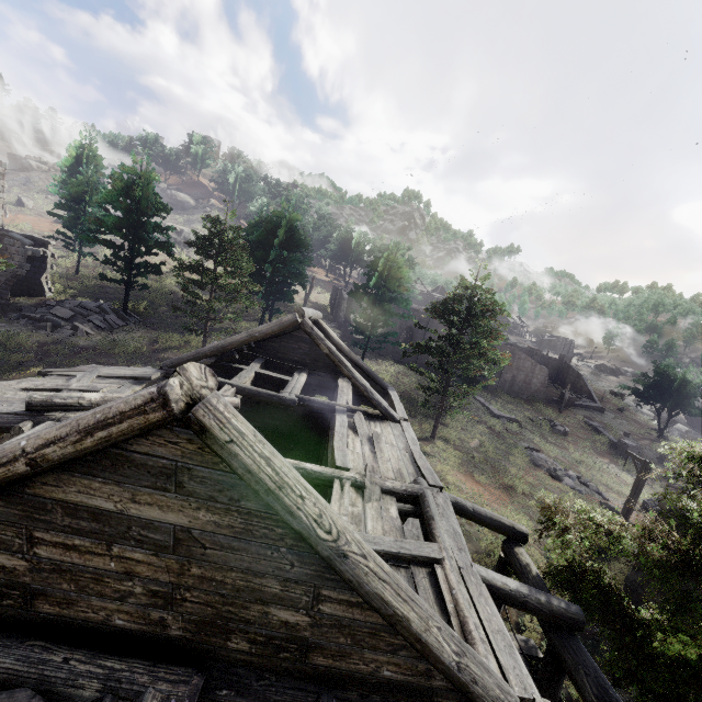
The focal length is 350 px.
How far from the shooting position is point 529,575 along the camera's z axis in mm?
7934

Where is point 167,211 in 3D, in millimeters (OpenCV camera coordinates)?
(-13585, -10341, 25953)

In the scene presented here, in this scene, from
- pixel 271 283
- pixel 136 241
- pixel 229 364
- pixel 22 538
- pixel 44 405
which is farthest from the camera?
pixel 271 283

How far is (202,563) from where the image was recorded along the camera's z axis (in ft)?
12.0

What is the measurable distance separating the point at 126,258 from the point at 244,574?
2733 cm

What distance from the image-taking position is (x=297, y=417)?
18.1 m

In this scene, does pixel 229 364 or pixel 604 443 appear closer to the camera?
pixel 229 364

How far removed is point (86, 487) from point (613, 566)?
70.4 ft

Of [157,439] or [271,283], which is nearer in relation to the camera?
[157,439]

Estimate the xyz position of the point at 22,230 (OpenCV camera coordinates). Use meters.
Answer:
(-38.75, -14.17, 41.41)

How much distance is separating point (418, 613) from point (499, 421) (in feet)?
103

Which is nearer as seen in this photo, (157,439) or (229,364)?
(157,439)

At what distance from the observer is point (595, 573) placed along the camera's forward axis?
26.5 ft

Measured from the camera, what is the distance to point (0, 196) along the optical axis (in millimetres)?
25656

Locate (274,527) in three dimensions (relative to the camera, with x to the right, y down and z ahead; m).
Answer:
(-0.78, 1.79, 3.57)

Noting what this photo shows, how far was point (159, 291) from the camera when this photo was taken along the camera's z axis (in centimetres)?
3384

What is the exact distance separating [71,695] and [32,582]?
1.15 meters

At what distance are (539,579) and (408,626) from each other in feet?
19.1

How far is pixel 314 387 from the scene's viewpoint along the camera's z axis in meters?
17.7

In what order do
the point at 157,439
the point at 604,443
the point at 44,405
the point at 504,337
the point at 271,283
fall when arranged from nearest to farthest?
1. the point at 157,439
2. the point at 44,405
3. the point at 504,337
4. the point at 271,283
5. the point at 604,443

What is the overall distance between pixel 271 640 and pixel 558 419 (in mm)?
44237

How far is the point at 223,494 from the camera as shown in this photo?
137 inches

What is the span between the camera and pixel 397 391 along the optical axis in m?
30.4
